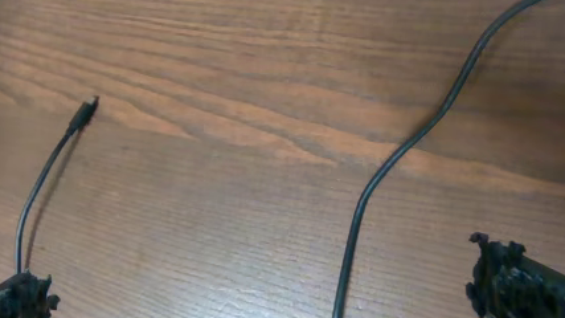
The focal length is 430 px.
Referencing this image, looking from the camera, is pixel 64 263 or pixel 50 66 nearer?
pixel 64 263

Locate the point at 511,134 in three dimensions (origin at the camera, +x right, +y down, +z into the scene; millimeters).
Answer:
(131, -14, 260)

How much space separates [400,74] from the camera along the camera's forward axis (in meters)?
0.281

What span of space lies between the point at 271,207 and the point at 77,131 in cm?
17.5

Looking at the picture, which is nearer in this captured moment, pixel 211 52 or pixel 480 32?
pixel 480 32

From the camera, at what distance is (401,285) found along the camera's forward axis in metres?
0.259

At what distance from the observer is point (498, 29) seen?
10.68 inches

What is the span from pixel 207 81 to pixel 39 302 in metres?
0.238

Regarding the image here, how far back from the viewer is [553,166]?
25.2 centimetres

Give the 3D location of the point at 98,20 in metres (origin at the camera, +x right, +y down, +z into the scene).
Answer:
(-0.157, -0.118, 0.349)

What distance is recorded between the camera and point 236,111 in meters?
0.303

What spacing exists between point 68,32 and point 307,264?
0.919 feet

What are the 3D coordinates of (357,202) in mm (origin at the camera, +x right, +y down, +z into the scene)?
(46, 26, 273)

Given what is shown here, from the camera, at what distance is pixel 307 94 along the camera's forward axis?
29.3cm

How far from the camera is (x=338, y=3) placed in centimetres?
29.9

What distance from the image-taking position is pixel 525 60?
10.41 inches

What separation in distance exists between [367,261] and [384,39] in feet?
0.468

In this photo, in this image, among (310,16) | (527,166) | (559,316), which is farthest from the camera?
(310,16)

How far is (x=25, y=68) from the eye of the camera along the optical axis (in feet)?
1.184

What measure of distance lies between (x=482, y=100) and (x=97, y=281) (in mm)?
287

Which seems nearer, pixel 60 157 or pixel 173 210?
pixel 173 210

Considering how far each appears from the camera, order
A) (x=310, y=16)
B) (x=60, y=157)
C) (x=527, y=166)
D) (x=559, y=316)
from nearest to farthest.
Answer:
(x=559, y=316) → (x=527, y=166) → (x=310, y=16) → (x=60, y=157)

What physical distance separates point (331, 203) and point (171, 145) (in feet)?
0.405
